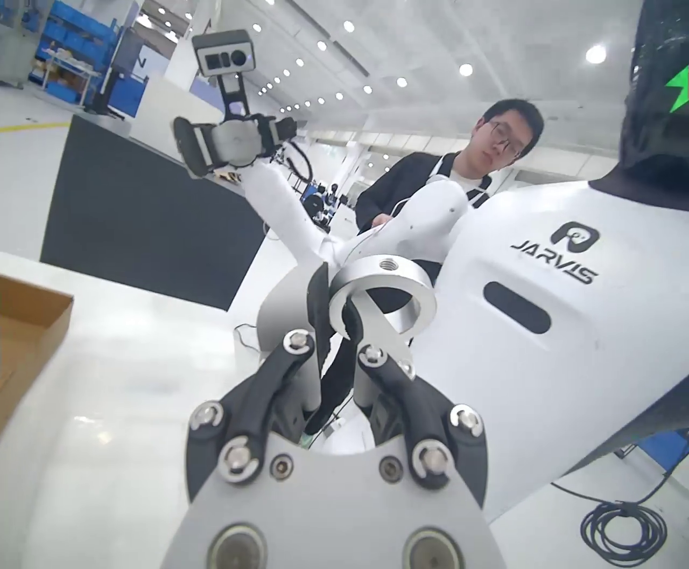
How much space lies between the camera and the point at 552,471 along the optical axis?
23.1 cm

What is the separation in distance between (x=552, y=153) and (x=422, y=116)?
9.266 feet

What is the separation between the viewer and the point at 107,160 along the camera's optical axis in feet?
2.734

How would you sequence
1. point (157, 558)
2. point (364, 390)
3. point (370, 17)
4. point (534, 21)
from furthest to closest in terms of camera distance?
point (370, 17), point (534, 21), point (157, 558), point (364, 390)

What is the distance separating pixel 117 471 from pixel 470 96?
259.83 inches

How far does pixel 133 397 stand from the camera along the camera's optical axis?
1.156 feet

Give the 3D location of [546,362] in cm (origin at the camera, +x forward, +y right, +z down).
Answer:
(21.6, 18.4, 6.5)

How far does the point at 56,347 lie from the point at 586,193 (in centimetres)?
68.3

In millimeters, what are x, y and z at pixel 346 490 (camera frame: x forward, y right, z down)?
(53, 2, 43)

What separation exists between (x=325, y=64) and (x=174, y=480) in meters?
7.645

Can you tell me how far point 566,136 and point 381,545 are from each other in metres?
6.743

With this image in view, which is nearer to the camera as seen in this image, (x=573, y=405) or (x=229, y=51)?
(x=573, y=405)

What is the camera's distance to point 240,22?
5.413m

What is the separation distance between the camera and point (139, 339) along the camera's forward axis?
44.1cm

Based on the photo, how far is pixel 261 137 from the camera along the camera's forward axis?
31.3 cm

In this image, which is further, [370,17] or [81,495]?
[370,17]

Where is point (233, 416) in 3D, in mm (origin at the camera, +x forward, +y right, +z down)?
(68, -27, 34)

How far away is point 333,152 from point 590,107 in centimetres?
523.0

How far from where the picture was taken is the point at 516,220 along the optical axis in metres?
0.262

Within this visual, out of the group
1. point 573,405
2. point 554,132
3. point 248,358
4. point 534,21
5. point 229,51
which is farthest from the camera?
point 554,132

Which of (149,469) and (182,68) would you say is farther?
(182,68)

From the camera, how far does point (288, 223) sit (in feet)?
1.726

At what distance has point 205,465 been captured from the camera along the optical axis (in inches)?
2.39
